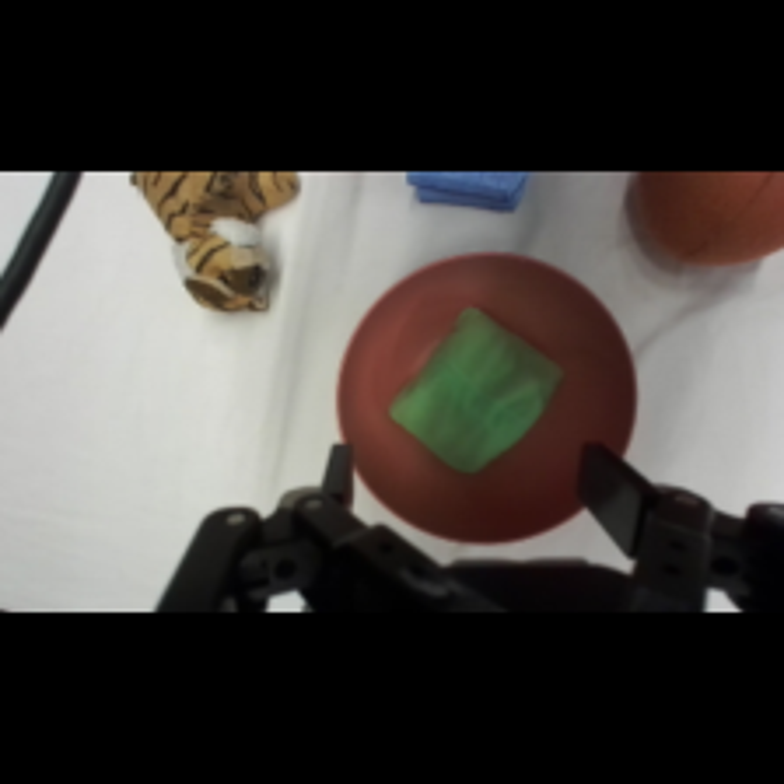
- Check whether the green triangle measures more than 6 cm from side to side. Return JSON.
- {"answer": true}
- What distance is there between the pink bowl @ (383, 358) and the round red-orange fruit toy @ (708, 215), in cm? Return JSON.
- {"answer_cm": 20.2}
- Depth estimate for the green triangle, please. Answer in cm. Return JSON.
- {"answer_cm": 29.4}
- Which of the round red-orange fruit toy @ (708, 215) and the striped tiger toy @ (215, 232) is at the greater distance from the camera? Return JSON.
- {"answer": "striped tiger toy"}
